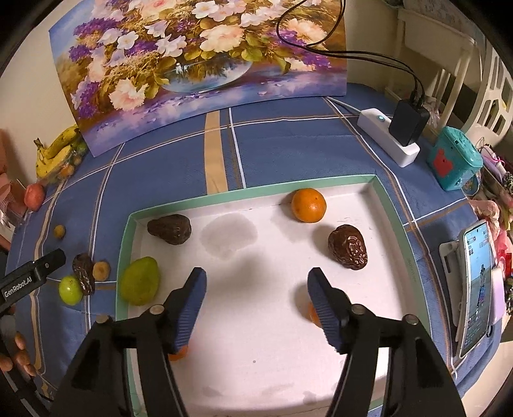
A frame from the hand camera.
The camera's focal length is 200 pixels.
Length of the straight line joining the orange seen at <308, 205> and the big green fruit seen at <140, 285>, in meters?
It comes to 0.178 m.
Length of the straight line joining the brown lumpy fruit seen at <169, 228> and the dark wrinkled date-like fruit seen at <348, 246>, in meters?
It comes to 0.172 m.
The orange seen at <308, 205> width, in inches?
1.4 in, roughly.
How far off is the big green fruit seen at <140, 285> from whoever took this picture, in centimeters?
The camera is 15.4 cm from the big green fruit seen at <140, 285>.
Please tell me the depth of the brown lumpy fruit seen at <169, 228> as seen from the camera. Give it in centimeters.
Depth: 18.6 cm.
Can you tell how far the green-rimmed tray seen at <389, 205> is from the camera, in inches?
6.9 in or so.
